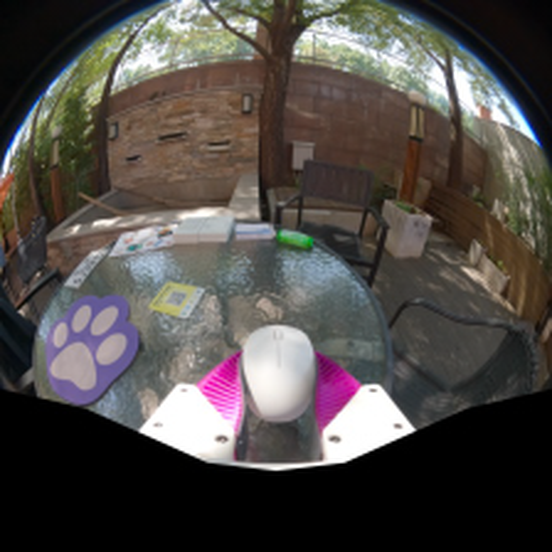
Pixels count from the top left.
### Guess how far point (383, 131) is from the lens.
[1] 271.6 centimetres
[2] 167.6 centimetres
[1] 271.6 centimetres

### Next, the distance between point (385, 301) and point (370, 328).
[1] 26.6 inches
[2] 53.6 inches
[2] 53.6 inches

